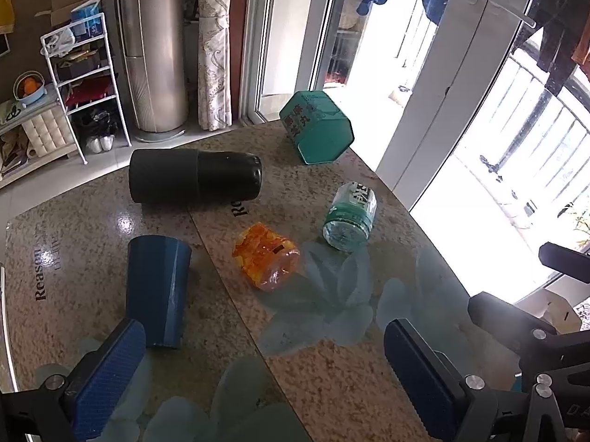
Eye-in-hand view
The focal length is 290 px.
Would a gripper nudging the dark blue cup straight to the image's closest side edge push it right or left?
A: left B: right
A
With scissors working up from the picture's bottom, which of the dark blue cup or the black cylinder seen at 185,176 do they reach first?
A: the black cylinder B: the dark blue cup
B
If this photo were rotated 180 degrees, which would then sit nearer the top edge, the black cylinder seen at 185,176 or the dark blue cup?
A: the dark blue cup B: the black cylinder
A
